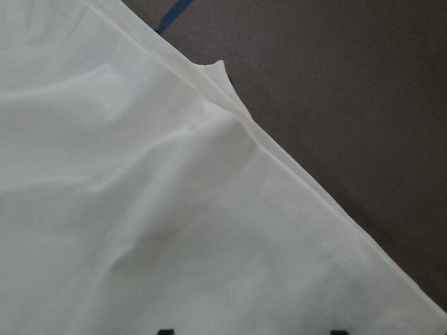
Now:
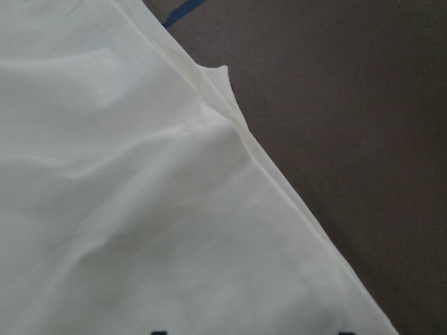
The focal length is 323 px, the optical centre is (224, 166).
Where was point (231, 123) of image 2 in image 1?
[234, 115]
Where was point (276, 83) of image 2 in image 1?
[274, 68]
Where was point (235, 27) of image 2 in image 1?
[226, 20]
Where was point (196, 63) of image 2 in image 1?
[193, 62]
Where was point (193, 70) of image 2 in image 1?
[191, 70]
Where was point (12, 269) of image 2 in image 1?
[54, 283]
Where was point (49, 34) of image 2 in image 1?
[53, 60]
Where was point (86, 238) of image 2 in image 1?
[115, 245]
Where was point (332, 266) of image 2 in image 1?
[352, 239]
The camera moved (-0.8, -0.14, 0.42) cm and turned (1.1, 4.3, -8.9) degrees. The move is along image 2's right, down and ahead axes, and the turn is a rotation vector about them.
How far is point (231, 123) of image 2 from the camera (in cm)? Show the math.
Same point in image 1: (234, 115)
Lens distortion: small
Corrected for the turn = (234, 115) rotated by (-1.1, -4.3, 8.9) degrees = (217, 122)
Disparity in x = 217 - 231 = -14 px
Pixels from centre = 217 - 224 = -7 px
Depth = (focal length * move right - pixels from centre * move ahead) / disparity = (323 * (-0.8) - (-7) * 0.42) / (-14) = (-258.4 - (-2.94)) / (-14) = -255.46 / (-14) = 18.2 cm
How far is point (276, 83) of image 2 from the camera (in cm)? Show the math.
Same point in image 1: (274, 68)
Lens distortion: small
Corrected for the turn = (274, 68) rotated by (-1.1, -4.3, 8.9) degrees = (263, 83)
Disparity in x = 263 - 276 = -13 px
Pixels from centre = 263 - 224 = 39 px
Depth = (focal length * move right - pixels from centre * move ahead) / disparity = (323 * (-0.8) - 39 * 0.42) / (-13) = (-258.4 - 16.38) / (-13) = -274.78 / (-13) = 21.1 cm
